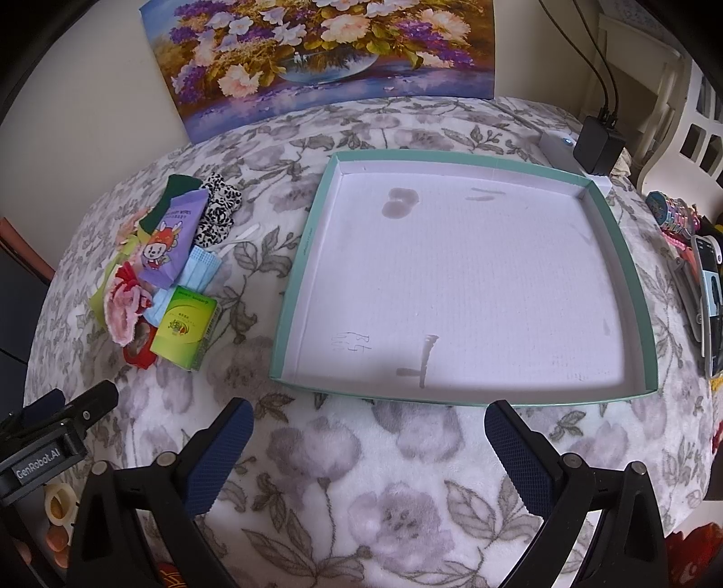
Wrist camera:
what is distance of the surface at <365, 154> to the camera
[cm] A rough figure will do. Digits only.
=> 25
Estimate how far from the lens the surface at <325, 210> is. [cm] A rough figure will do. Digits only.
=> 24
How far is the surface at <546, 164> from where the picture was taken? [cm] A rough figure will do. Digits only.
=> 26
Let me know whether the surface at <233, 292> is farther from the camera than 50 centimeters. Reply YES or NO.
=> NO.
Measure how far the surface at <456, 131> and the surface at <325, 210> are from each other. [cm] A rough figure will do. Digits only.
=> 22
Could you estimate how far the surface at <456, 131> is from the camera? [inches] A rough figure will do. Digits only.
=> 11
